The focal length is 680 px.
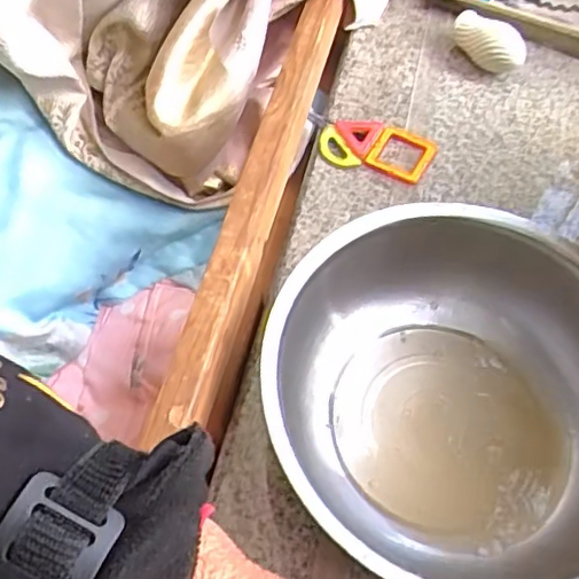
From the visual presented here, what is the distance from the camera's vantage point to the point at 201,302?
459mm

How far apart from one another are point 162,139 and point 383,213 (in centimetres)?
24.7

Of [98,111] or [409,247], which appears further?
[98,111]

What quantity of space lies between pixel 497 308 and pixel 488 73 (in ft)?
1.018

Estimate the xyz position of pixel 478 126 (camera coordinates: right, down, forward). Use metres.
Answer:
(0.191, -0.164, 0.678)

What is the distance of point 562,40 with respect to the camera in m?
0.726

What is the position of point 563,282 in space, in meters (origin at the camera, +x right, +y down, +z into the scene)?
(0.205, -0.005, 0.505)

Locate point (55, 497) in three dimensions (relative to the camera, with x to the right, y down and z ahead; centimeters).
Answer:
(-7.9, 7.0, 23.0)

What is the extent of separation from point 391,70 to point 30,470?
23.70 inches

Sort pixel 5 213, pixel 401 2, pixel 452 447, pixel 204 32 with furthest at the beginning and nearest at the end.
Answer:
pixel 401 2
pixel 5 213
pixel 204 32
pixel 452 447

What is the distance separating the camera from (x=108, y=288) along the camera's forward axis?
700mm

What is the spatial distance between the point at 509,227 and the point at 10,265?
468mm

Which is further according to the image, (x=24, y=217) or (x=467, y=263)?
(x=24, y=217)

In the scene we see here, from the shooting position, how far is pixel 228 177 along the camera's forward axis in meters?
0.699

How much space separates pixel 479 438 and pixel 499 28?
1.405 feet

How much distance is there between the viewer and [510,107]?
2.267 feet

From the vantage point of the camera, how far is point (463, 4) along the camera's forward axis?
0.758 metres

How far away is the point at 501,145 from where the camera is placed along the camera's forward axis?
2.181ft

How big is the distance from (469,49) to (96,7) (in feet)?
1.245

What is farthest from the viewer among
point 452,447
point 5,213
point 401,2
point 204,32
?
point 401,2

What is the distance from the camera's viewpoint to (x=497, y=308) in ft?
1.736

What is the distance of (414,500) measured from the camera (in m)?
0.483

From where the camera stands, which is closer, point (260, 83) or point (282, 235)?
point (282, 235)
